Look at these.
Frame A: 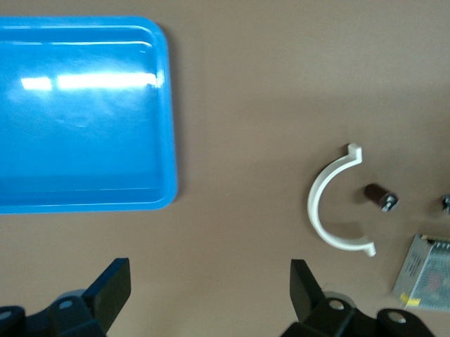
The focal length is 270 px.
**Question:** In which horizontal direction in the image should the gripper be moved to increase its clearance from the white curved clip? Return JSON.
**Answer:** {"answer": "left"}

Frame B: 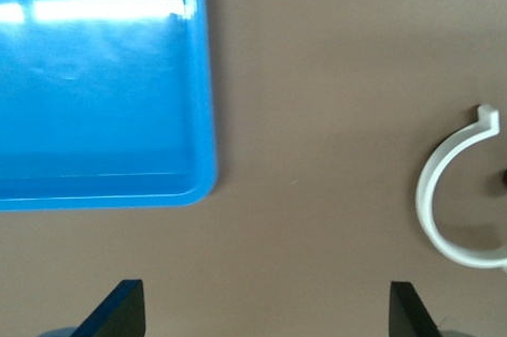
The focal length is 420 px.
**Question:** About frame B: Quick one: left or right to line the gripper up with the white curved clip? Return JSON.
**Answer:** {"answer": "right"}

